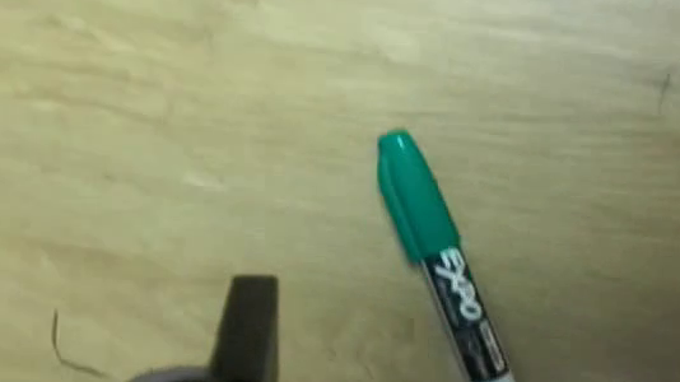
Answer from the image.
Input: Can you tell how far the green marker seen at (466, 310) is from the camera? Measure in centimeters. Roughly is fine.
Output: Roughly 37 centimeters
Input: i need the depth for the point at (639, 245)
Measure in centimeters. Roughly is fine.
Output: Roughly 37 centimeters
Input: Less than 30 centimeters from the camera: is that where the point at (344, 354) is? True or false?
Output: False
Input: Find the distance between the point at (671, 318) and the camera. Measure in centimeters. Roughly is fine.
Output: Roughly 37 centimeters
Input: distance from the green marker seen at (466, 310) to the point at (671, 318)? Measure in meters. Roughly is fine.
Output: Roughly 0.08 meters
